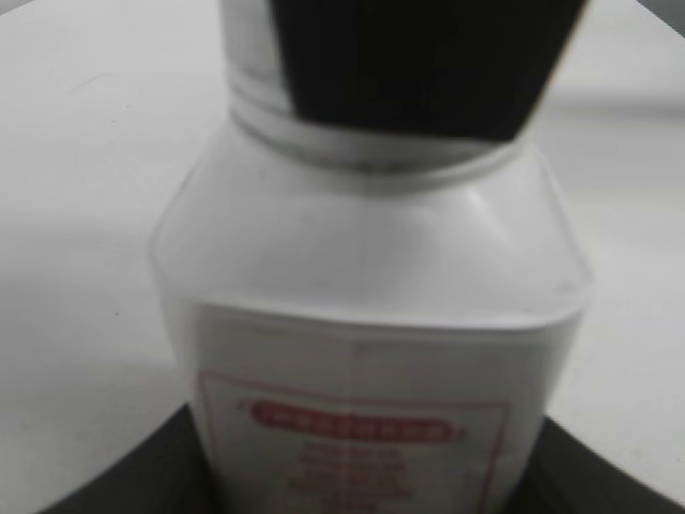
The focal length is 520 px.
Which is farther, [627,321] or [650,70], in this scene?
[650,70]

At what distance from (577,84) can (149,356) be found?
1.045 ft

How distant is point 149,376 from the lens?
170 millimetres

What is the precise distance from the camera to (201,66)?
337 millimetres

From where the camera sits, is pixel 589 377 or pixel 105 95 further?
pixel 105 95

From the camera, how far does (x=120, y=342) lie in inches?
7.05

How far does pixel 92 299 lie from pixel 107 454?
63mm

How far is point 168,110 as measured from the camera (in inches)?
11.63

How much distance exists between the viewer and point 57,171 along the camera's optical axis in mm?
245

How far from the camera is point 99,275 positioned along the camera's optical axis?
20.0 centimetres

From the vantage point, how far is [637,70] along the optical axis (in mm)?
380

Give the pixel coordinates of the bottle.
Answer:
[369, 322]

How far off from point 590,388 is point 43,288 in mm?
194

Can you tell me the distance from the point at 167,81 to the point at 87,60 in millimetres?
56

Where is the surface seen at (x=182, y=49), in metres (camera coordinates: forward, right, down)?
(0.354, -0.109, -0.129)

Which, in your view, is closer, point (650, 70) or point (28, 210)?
point (28, 210)

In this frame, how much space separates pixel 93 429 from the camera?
0.155m

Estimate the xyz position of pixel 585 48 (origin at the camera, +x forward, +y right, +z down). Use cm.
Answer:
(40.6, 18.4, -14.8)
